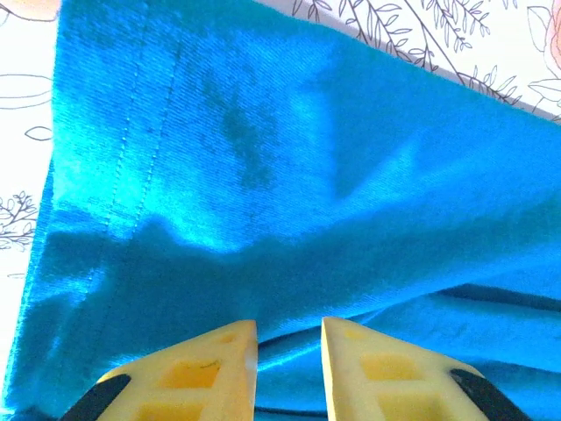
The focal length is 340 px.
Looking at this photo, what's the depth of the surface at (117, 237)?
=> Approx. 3.8 inches
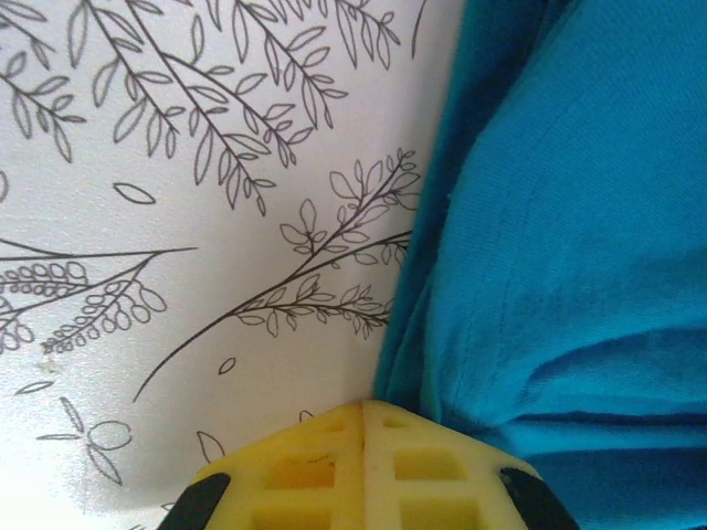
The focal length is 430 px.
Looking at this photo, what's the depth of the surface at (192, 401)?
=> Approx. 3.1 inches
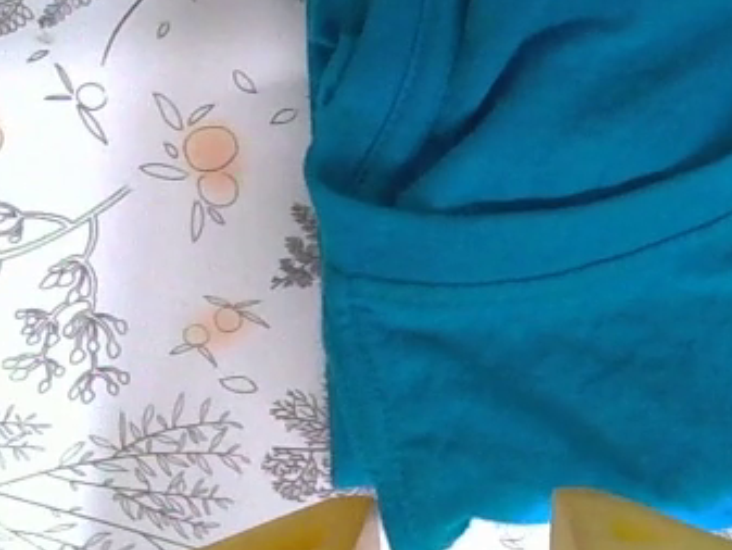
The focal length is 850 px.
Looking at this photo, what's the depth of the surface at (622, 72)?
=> Approx. 7.4 inches
